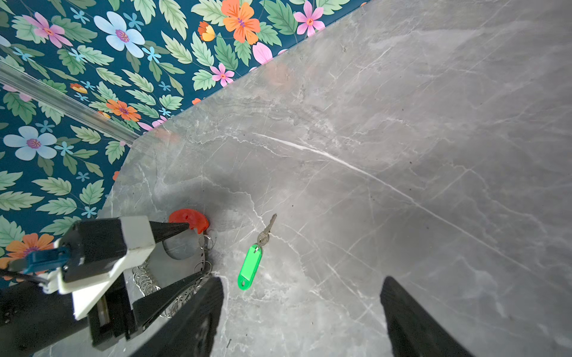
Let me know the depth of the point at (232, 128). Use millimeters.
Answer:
392 mm
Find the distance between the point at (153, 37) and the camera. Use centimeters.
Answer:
43.6 cm
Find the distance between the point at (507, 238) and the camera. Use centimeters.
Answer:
14.2 cm
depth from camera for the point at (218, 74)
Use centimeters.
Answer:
50.0 cm
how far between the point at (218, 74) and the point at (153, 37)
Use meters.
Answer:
0.140 m
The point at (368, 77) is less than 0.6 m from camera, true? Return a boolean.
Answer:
true
